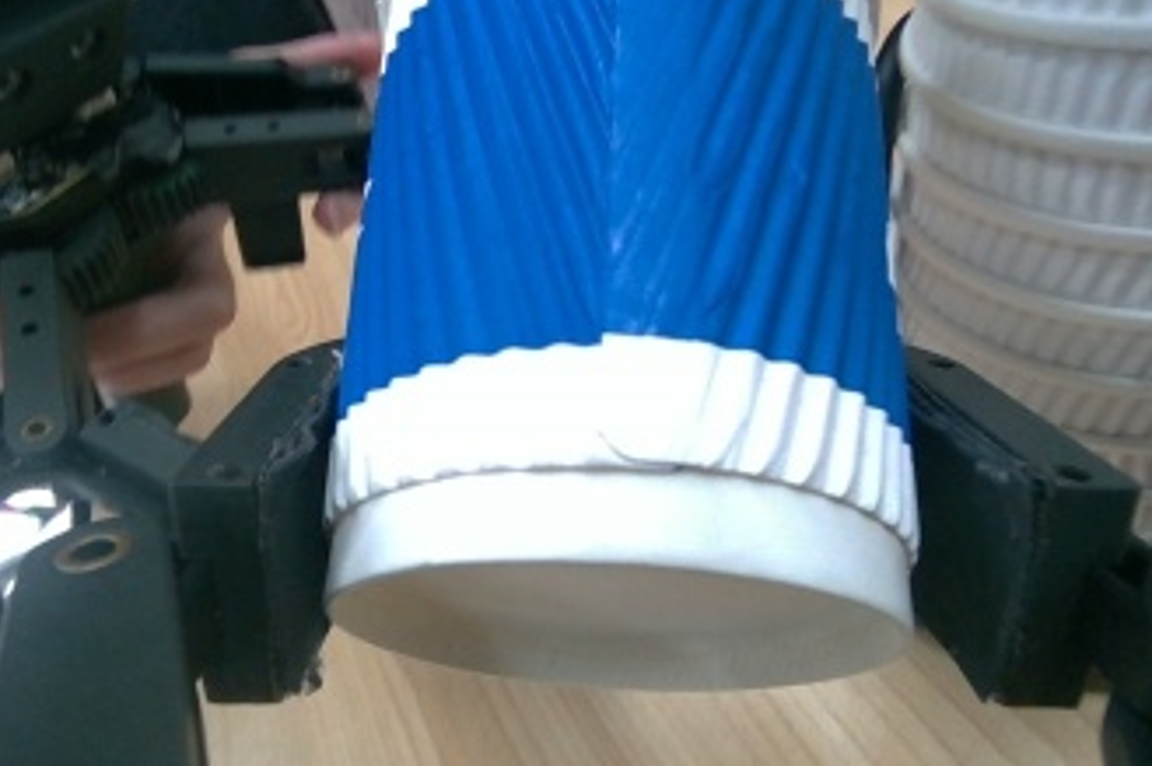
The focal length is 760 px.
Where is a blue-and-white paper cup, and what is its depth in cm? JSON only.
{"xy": [625, 512], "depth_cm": 5.8}
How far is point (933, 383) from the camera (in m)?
0.089
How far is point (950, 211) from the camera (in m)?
0.131
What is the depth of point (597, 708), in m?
0.194
